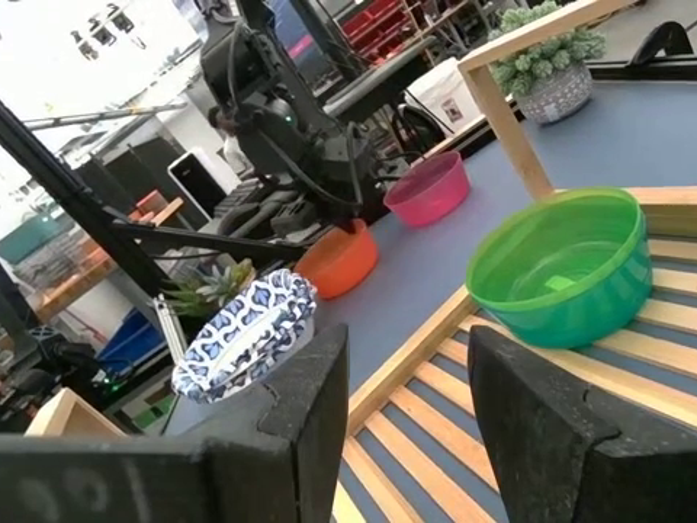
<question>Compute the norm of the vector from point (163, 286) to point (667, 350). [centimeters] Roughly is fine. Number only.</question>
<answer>66</answer>
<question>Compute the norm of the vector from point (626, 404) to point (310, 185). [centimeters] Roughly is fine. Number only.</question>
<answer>48</answer>
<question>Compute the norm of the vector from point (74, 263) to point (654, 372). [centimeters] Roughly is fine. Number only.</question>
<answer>217</answer>
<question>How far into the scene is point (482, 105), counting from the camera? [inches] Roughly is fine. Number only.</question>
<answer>15</answer>
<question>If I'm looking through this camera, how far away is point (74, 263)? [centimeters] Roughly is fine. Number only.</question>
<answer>198</answer>
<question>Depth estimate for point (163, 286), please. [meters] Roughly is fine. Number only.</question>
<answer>0.73</answer>
